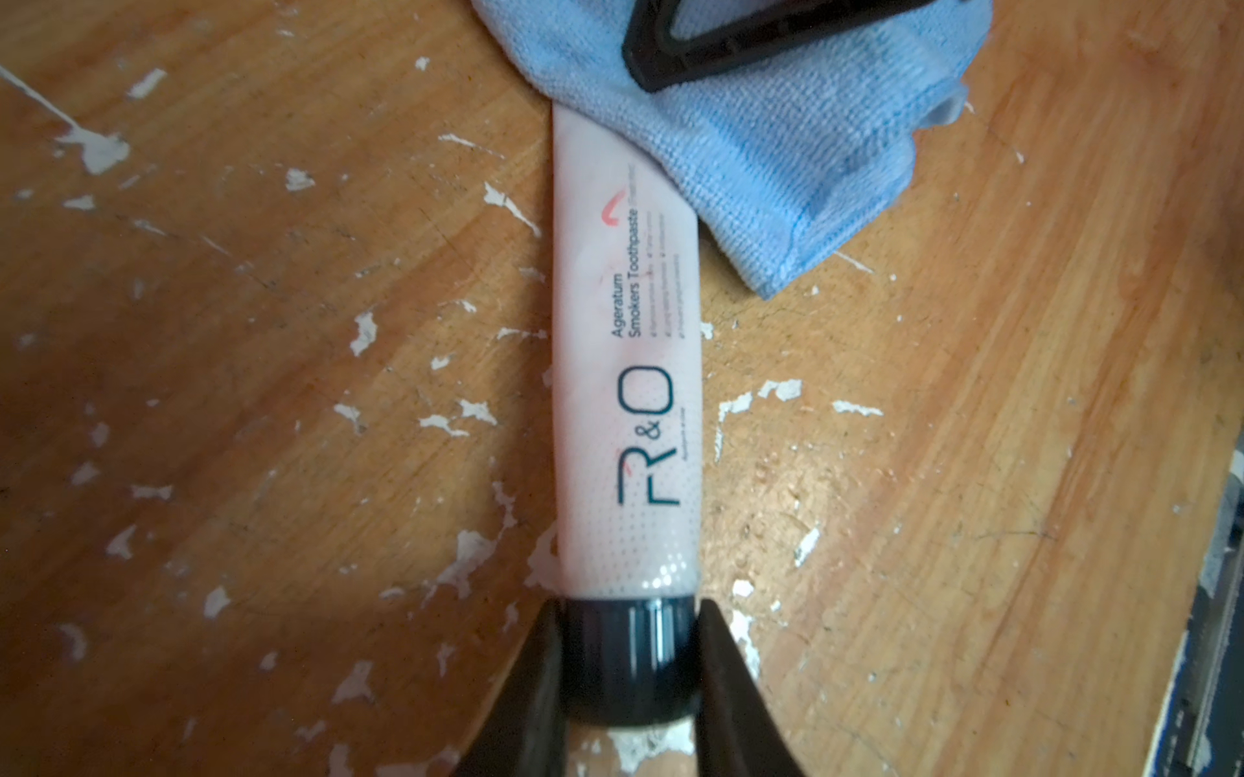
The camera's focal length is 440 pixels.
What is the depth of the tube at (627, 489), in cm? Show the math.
Actual size ≈ 12.9 cm
Opposite edges: (625, 140), (630, 724)
Size in the image = √((630 - 625)² + (724 - 140)²) = 584 px
Depth = focal length · actual size / size in the image = 440 · 12.9 / 584 = 9.7 cm
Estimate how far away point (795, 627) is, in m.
0.126
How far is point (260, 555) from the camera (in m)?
0.099
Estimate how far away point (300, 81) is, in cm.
12.3
